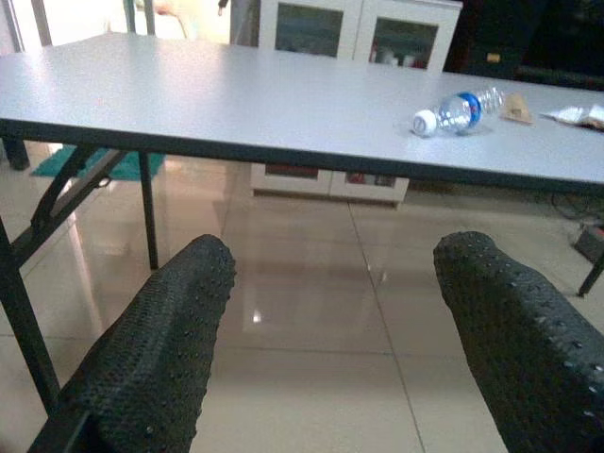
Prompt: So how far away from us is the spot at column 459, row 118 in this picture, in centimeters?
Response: Roughly 49.3cm from the viewpoint.

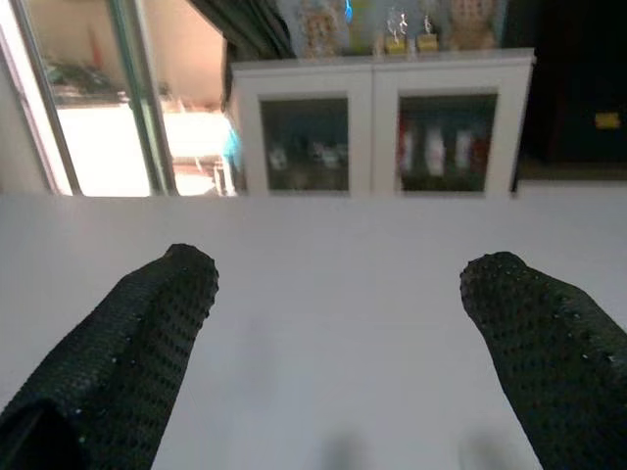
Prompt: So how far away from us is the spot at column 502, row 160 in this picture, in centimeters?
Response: Roughly 93.6cm from the viewpoint.

